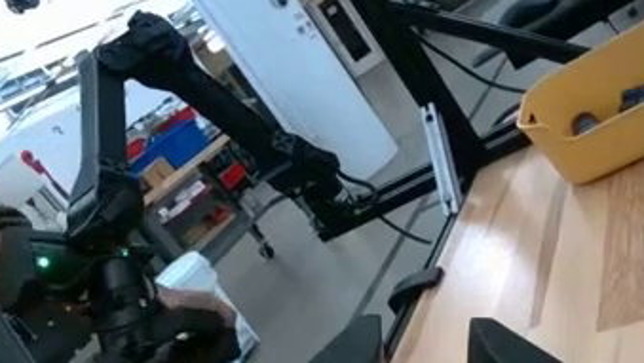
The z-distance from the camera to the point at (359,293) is 312 centimetres.
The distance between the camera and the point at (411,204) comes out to 91 centimetres.
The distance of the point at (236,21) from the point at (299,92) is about 70 centimetres.
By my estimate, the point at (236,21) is 493 centimetres from the camera.
